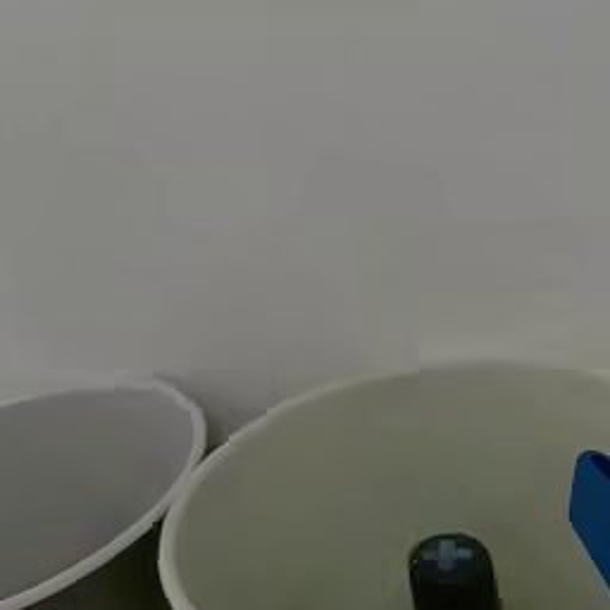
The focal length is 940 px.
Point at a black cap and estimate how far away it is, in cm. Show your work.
Location: (449, 584)
Endpoints: (413, 593), (495, 576)
Apparent span = √((495 − 413)² + (593 − 576)²) = 84 px
Actual span ≈ 3.0 cm
Distance = focal length × actual span / apparent span = 940 × 3.0 / 84 = 33.6 cm
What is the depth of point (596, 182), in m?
0.394
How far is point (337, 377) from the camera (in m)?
0.475
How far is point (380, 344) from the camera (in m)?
0.460
